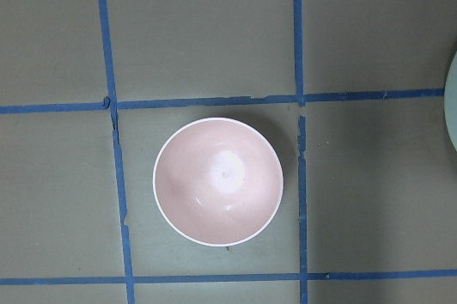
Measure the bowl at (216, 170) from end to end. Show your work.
Physical size: about 15.4 cm
Edge pixels: (153, 182), (283, 182)
Size in the image = 283 - 153 = 130 px
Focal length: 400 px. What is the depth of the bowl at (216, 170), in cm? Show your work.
Distance from the camera = focal length * physical size / size in the image = 400 * 15.4 / 130 = 47.4 cm
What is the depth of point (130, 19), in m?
0.49
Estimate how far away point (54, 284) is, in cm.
55.6
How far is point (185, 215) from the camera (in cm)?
49.6
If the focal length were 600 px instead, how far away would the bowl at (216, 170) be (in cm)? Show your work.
Distance from the camera = focal length * physical size / size in the image = 600 * 15.4 / 130 = 71.1 cm
